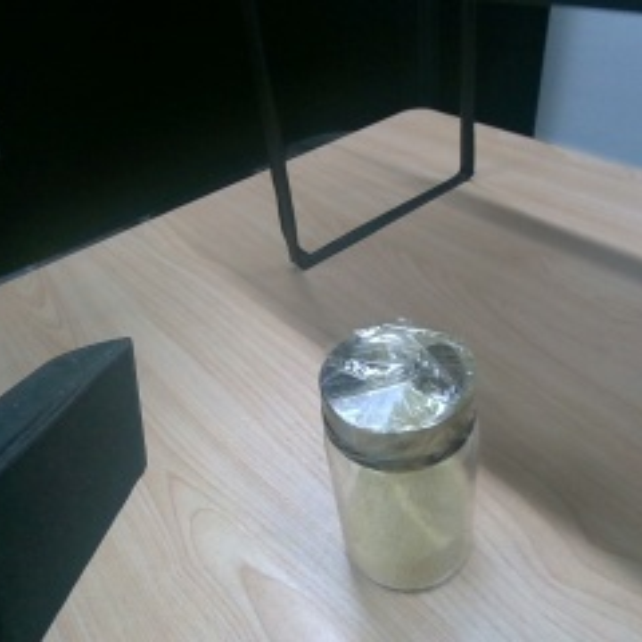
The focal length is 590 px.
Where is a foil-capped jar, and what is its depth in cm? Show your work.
Location: (399, 453)
Edge pixels: (331, 463), (475, 451)
Apparent size = sqrt((475 - 331)^2 + (463 - 451)^2) = 144 px
True size: about 6.4 cm
Depth = focal length * true size / apparent size = 590 * 6.4 / 144 = 26.2 cm
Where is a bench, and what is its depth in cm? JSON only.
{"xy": [621, 268], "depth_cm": 49.1}
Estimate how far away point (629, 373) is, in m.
0.395
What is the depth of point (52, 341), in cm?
49.9
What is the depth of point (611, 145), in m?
1.771
